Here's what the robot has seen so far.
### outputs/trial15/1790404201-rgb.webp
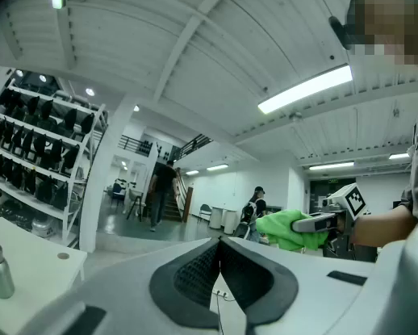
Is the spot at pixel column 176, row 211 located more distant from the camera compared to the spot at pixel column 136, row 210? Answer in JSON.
{"estimate": true}
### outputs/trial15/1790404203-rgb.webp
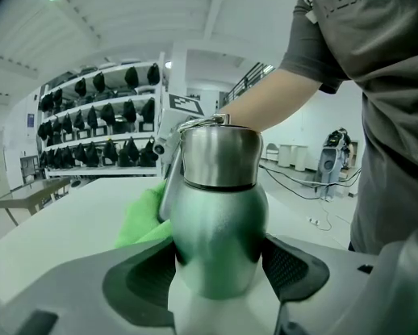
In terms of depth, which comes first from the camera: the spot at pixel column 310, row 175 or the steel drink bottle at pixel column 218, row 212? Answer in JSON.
{"estimate": "steel drink bottle at pixel column 218, row 212"}
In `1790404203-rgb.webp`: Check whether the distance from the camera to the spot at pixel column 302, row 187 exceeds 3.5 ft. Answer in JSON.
{"estimate": true}
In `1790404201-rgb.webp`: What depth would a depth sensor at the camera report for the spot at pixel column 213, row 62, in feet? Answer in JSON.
{"estimate_ft": 4.6}
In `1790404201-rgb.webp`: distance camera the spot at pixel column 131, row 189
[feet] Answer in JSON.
{"estimate_ft": 9.7}
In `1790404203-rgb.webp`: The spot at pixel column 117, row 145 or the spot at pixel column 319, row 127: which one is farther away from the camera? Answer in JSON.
{"estimate": "spot at pixel column 319, row 127"}
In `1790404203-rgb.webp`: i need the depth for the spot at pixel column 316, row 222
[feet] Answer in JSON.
{"estimate_ft": 3.7}
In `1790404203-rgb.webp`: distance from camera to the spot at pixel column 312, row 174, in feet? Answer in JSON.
{"estimate_ft": 8.6}
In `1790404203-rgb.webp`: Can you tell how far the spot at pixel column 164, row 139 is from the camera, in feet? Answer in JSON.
{"estimate_ft": 0.6}
